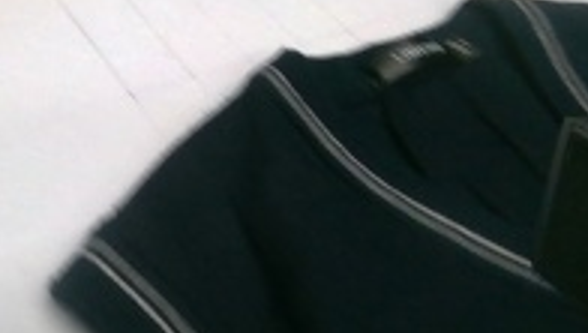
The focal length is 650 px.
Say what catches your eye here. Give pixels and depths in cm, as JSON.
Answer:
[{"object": "dark sleeveless sweater", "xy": [445, 331], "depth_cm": 22.1}, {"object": "small dark neck label", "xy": [418, 55], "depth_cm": 31.9}]

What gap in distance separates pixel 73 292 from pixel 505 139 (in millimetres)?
196

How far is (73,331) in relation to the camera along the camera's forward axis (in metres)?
0.186

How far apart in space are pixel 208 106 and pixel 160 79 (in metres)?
0.024

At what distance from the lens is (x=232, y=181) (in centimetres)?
23.3

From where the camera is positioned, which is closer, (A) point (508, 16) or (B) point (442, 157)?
(B) point (442, 157)

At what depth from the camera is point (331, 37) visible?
323 mm

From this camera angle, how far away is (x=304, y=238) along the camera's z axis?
8.98 inches

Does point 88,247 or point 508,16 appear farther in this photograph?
point 508,16

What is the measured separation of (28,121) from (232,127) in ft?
0.254

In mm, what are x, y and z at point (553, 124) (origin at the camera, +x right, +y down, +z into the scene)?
(113, -19, 316)

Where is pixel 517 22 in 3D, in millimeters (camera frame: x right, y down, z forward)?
(111, -73, 358)

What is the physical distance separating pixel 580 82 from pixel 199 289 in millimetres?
231

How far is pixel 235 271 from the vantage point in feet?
0.687

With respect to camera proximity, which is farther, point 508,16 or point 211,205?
point 508,16

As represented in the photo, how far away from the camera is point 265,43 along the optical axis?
0.305 m

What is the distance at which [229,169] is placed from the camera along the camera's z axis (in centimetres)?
23.6

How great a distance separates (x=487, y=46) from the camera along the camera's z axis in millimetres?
343
